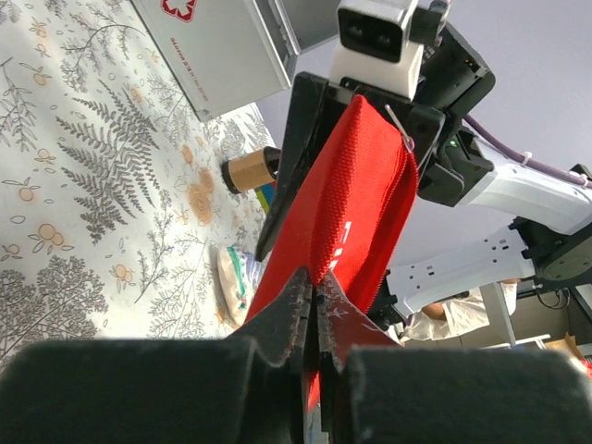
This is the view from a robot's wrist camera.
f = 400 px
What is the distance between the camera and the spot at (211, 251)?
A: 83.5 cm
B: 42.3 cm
B: 42.3 cm
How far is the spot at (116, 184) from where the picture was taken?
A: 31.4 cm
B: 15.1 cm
A: 31.4 cm
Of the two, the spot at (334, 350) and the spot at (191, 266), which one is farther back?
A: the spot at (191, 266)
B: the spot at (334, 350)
A: the spot at (191, 266)
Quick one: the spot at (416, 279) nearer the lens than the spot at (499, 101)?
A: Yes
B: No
A: Yes
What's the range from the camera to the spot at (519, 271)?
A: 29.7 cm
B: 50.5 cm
B: 50.5 cm
